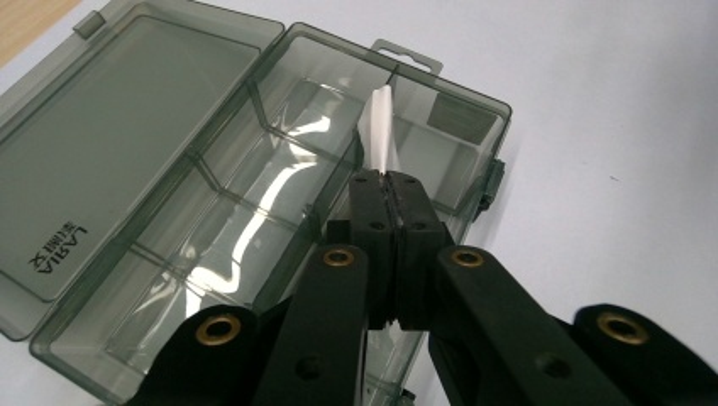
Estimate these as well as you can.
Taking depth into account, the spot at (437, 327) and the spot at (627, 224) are 19 centimetres apart.
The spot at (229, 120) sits 19 centimetres from the camera.
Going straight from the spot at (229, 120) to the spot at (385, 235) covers 14 centimetres.
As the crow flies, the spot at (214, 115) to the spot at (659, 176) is 26 centimetres.
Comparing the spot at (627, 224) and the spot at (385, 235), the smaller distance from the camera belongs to the spot at (385, 235).
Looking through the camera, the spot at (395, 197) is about 10 centimetres away.
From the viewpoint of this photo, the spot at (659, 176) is 22 centimetres away.
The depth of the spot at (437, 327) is 8 centimetres.
